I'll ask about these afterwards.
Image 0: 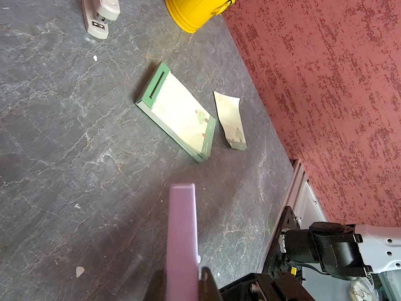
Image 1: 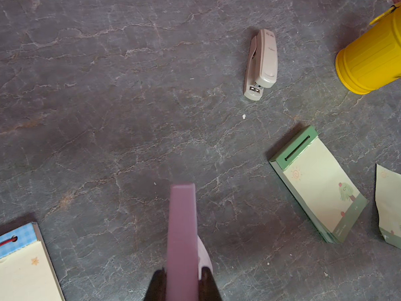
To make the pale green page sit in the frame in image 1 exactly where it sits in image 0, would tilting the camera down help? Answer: Yes
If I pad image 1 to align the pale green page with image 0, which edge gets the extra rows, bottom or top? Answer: Bottom
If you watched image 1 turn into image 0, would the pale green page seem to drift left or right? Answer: Left
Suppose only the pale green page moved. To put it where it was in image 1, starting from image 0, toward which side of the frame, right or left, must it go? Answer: Right
